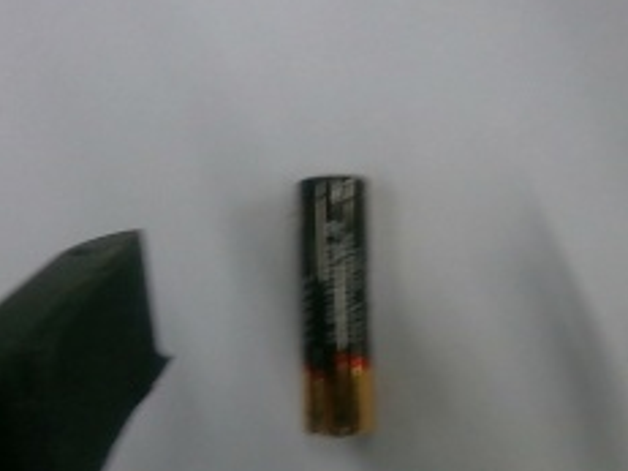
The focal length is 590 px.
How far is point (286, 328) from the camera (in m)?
0.124
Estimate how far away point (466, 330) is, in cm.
12.2
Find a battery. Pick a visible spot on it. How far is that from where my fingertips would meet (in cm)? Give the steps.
Where the fingertips would meet: pixel (401, 306), depth: about 11.2 cm
Battery: pixel (338, 306), depth: about 11.1 cm
Ahead = object depth - fingertip depth = 11.1 - 11.2 = -0.1 cm
Right of the fingertips: about -1.2 cm
Down from the fingertips: about 0.0 cm
Straight-line distance = sqrt(ahead^2 + right^2 + down^2) = sqrt((-0.1)^2 + (-1.2)^2 + 0.0^2) = 1.2 cm
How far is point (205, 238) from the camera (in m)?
0.125
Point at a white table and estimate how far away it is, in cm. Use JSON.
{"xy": [542, 110], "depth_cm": 12.2}
